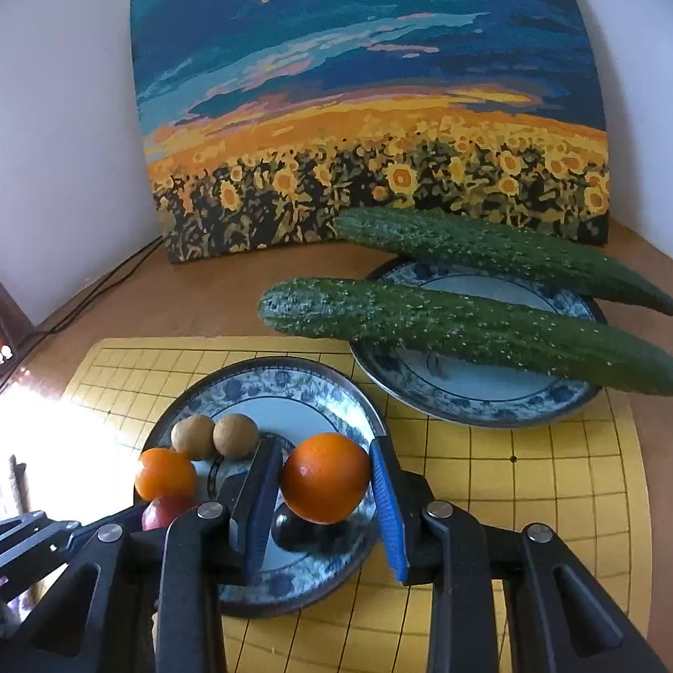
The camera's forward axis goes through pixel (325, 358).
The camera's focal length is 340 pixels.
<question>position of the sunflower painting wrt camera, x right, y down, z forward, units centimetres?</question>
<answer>(-4.0, -23.5, 25.2)</answer>
